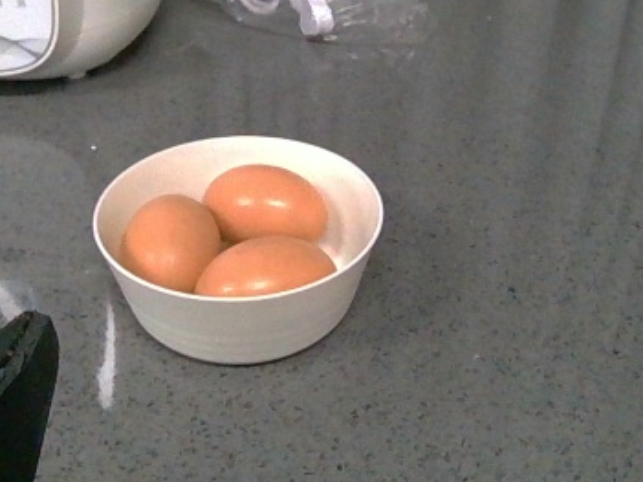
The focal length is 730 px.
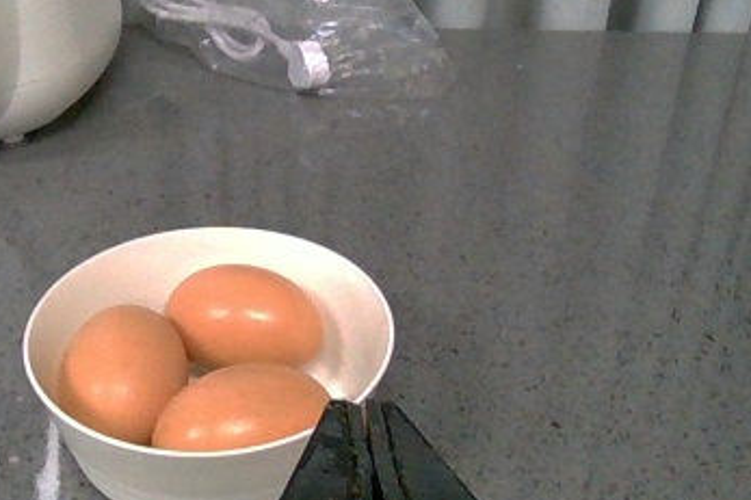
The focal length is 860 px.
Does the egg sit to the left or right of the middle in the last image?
left

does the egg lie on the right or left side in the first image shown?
left

